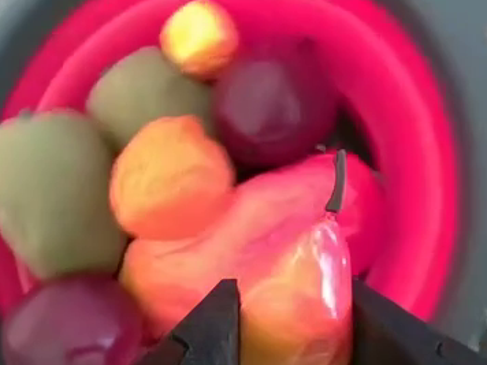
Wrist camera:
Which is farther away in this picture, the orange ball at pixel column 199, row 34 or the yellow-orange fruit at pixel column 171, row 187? The orange ball
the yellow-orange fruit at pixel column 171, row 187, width 4.2 cm
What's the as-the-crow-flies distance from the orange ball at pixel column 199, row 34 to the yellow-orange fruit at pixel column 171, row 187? 6.5 cm
